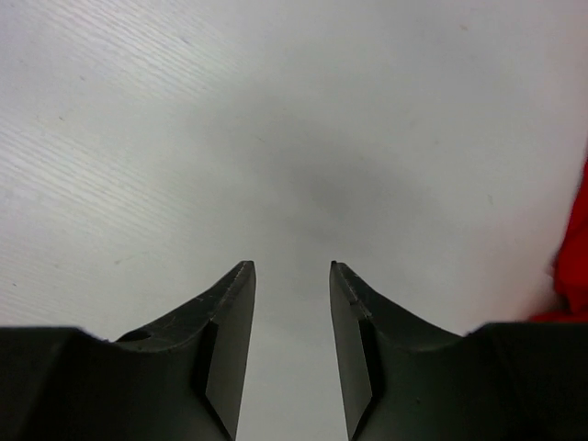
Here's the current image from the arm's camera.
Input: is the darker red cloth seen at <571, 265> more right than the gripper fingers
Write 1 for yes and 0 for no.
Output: 1
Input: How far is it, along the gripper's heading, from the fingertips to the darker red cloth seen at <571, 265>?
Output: 3.0 in
